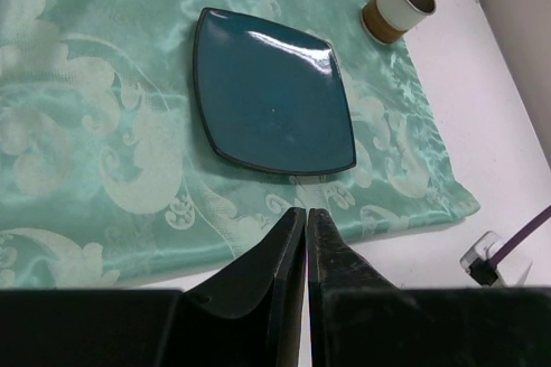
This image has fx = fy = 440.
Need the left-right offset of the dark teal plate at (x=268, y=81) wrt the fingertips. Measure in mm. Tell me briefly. Probably 50 mm to the left.
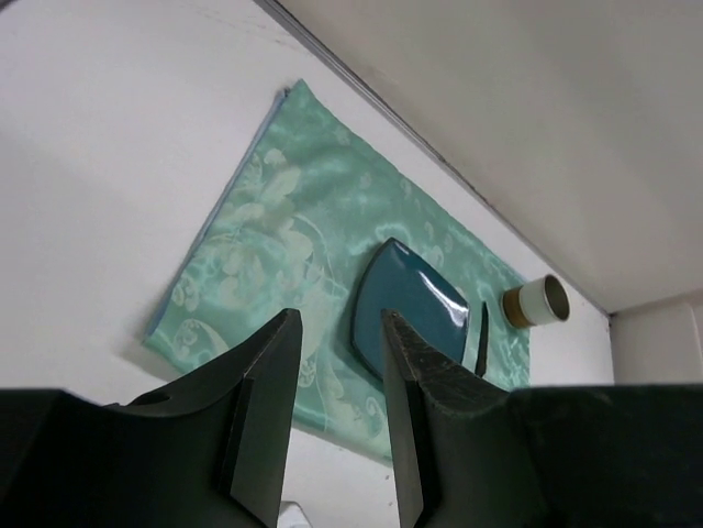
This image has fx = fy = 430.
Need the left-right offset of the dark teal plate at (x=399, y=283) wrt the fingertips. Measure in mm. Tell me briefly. Probably 63 mm to the right.
